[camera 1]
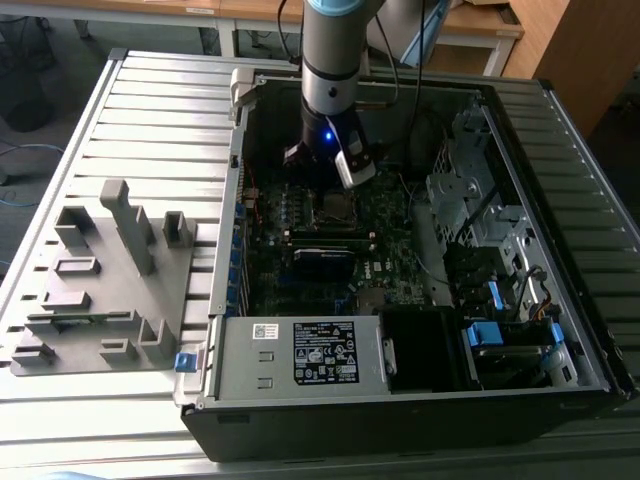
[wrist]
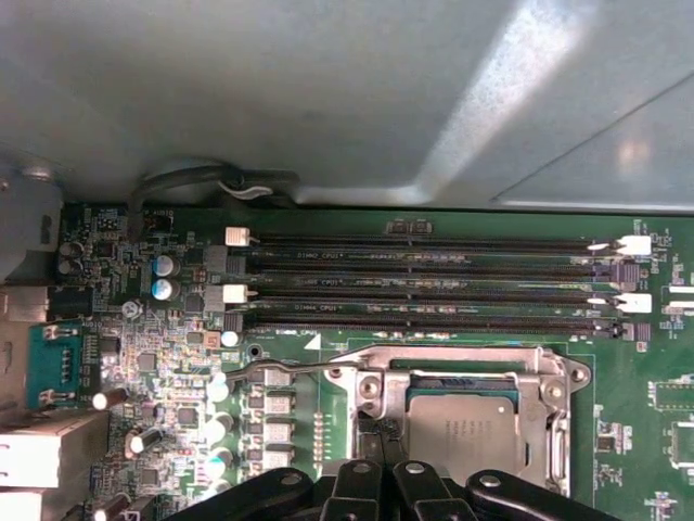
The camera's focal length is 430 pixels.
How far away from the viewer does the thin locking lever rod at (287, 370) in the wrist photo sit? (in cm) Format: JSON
{"value_cm": 16.3}
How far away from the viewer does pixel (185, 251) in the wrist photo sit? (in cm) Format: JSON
{"value_cm": 17.1}
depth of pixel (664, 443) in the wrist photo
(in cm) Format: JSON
{"value_cm": 16.5}
